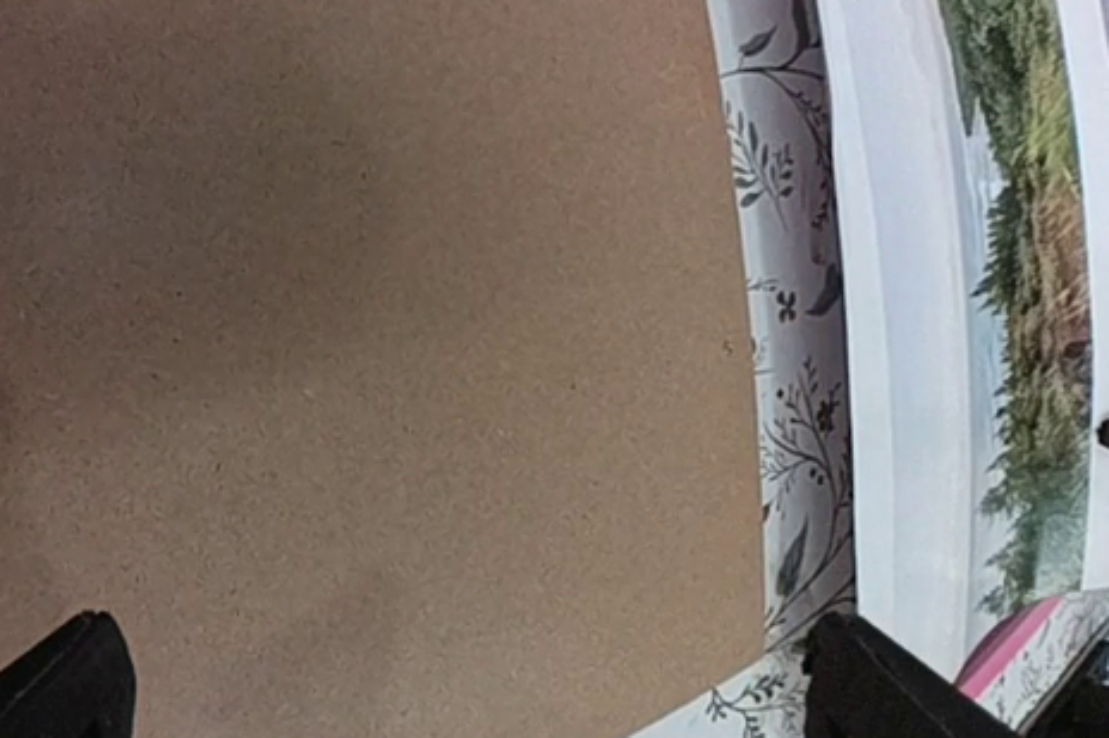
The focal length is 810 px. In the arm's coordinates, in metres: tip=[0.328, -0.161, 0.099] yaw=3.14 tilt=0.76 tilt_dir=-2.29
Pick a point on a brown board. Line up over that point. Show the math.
Brown board: pixel (223, 254)
Where the gripper would land: (248, 526)
Offset right in the image ≈ -0.006 m
Offset up in the image ≈ 0.061 m
Image right, in the arm's axes = (cos(yaw), sin(yaw)) = (cos(3.14), sin(3.14)) = (-1.000, 0.002)
Image up, in the arm's axes = (-sin(yaw), cos(yaw)) = (-0.002, -1.000)
Move = offset right * image right + offset up * image up = -0.006 * (-1.000, 0.002) + 0.061 * (-0.002, -1.000) = (0.006, -0.061) m
Target = tip + move = (0.328, -0.161) + (0.006, -0.061) = (0.334, -0.222) m
Distance to move = sqrt(0.006^2 + (-0.061)^2) = 0.061 m
Lined up before the move (within 0.02 m)? 0.061 >= 0.02, so no
